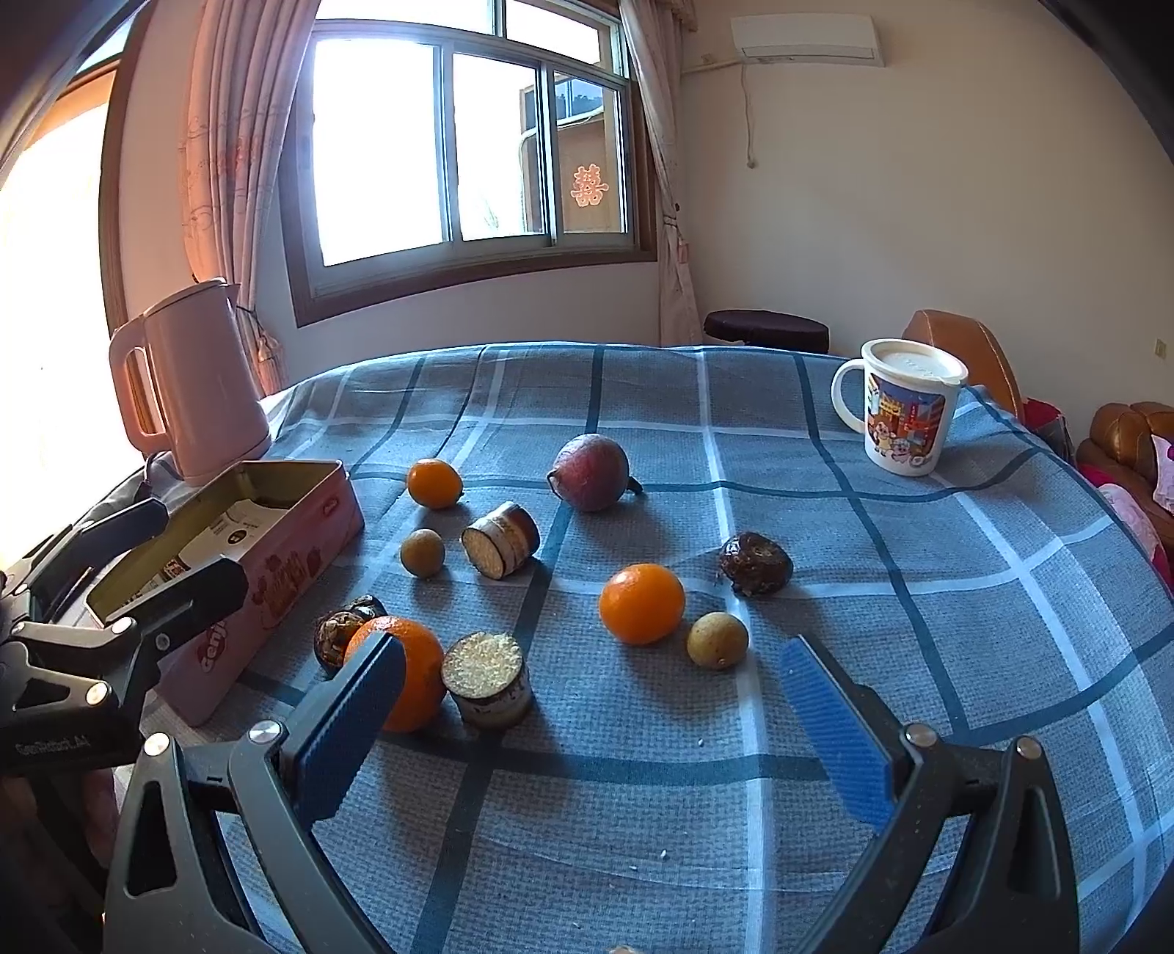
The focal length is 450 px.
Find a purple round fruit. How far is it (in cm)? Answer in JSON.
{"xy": [588, 475], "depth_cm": 27.7}
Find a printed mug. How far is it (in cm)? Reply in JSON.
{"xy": [915, 382], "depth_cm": 27.0}
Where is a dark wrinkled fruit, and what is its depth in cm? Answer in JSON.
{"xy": [756, 564], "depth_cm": 21.3}
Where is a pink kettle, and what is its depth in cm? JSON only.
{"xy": [221, 409], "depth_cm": 38.5}
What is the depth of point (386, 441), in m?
0.421
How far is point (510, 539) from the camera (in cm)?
23.8
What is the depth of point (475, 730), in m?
0.166
